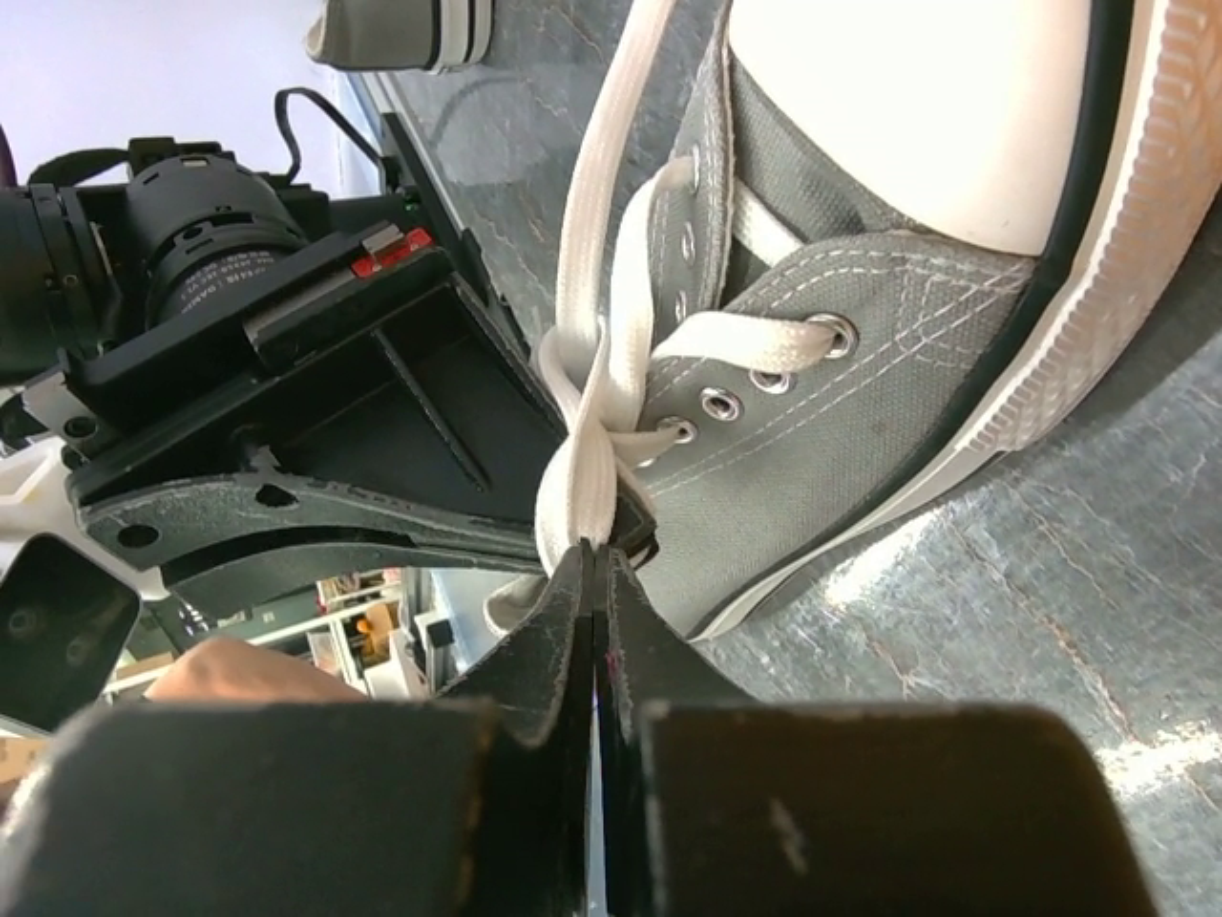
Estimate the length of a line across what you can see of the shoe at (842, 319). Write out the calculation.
Physical span ~ 10.8 cm
Edges: (558, 319), (1144, 319)
Span in the image = 1144 - 558 = 586 px
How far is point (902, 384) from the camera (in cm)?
12.5
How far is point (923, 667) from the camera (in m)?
0.185
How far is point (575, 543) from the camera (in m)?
0.148
